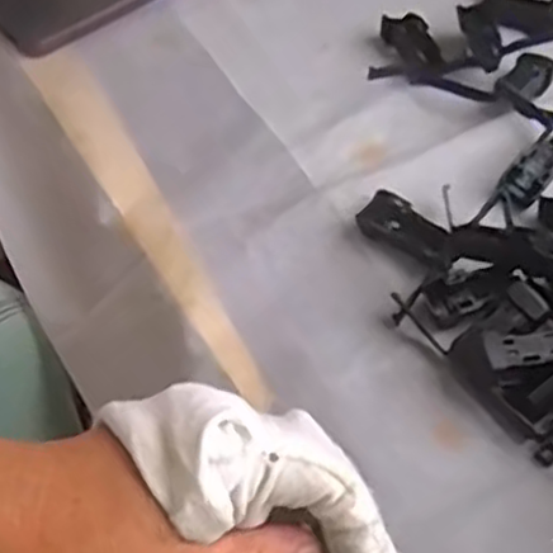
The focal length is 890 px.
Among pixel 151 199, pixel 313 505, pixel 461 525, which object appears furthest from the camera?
pixel 151 199

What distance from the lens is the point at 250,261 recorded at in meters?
0.42

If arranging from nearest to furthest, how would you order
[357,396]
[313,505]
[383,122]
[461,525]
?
[313,505] < [461,525] < [357,396] < [383,122]

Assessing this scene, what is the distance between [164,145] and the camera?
46.7cm

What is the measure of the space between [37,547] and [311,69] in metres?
0.34

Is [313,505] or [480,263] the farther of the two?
[480,263]

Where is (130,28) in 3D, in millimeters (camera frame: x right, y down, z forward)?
(-84, -141, 533)

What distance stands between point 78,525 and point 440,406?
18.2 cm

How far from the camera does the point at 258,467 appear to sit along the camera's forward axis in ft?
0.86

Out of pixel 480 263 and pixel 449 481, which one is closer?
pixel 449 481

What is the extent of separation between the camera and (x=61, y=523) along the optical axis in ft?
0.81

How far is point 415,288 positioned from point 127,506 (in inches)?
7.90

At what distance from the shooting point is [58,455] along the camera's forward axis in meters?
0.27

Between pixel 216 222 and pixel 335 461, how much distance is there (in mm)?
184

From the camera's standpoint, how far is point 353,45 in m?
0.52

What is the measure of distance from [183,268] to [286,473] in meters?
0.17

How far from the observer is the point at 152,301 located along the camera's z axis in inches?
16.25

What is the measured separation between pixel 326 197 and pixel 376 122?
6.7 cm

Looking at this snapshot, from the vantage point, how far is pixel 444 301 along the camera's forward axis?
0.40m

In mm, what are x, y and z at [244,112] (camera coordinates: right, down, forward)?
(-17, -86, 489)

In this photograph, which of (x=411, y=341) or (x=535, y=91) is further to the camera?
(x=535, y=91)

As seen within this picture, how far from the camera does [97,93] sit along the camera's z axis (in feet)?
1.62

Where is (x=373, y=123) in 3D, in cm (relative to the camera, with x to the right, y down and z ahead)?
(5.1, -7.9, 48.4)
